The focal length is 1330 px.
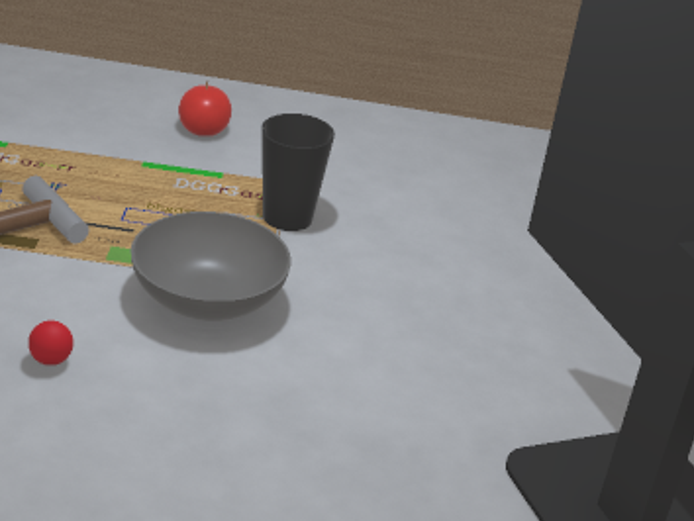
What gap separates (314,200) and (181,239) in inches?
6.65

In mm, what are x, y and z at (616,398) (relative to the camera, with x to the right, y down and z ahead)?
(259, 133, 1324)

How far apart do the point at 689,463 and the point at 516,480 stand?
167mm

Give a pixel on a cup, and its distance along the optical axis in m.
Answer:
(293, 169), 1.445 m

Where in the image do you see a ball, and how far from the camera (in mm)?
(49, 343), 1223 mm

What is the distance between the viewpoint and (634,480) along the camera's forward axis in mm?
1123

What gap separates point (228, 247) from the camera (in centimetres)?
141.7

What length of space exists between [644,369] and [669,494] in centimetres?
10.8

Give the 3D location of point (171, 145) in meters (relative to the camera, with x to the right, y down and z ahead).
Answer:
(-0.217, -0.142, 1.632)

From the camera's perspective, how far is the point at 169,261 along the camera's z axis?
1394 mm

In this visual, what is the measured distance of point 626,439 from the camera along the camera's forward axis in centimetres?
112.7

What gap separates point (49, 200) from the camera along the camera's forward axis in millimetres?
1443

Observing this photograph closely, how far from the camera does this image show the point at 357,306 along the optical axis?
139.7cm

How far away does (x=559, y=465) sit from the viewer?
1216 millimetres

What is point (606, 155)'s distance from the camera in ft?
3.788
